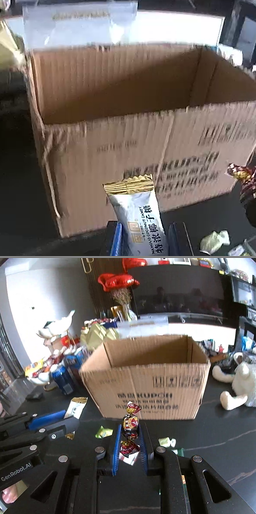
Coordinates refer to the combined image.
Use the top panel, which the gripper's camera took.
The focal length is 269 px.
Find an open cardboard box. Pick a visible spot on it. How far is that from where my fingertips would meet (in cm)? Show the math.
Where the fingertips would meet: at (144, 231), depth ≈ 13.1 cm
Open cardboard box: at (148, 126), depth ≈ 20.4 cm
Ahead = object depth - fingertip depth = 20.4 - 13.1 = 7.3 cm
Right of the fingertips ≈ 0.3 cm
Down from the fingertips ≈ -6.2 cm
Total distance = √(ahead² + right² + down²) = √(7.3² + 0.3² + (-6.2)²) = 9.6 cm
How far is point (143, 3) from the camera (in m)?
1.372
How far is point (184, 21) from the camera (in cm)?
135.8
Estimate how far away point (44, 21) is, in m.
0.387
